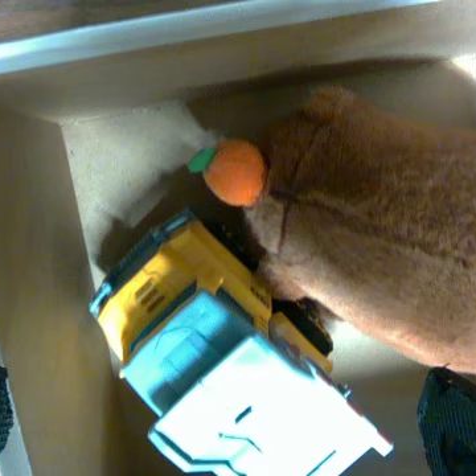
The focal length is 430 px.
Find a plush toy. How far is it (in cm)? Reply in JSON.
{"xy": [426, 226], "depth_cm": 10.9}
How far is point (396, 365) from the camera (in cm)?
20.4
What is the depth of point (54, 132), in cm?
17.0
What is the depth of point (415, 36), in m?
0.124
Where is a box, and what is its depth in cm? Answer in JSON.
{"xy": [68, 173], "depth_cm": 18.0}
